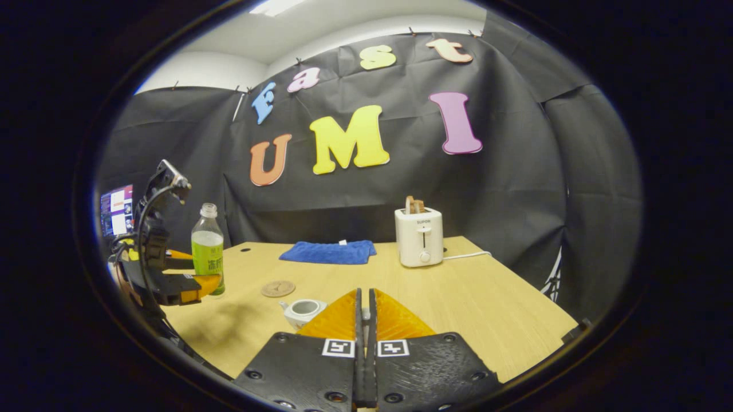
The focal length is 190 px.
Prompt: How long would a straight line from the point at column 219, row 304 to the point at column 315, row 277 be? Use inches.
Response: 11.6 inches

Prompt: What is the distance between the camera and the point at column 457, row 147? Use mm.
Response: 599 millimeters

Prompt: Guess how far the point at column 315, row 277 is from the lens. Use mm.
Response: 505 millimeters

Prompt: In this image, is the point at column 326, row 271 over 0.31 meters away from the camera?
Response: yes

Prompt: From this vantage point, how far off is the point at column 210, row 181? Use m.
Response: 1.022 meters

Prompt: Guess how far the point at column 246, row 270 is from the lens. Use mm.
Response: 558 millimeters

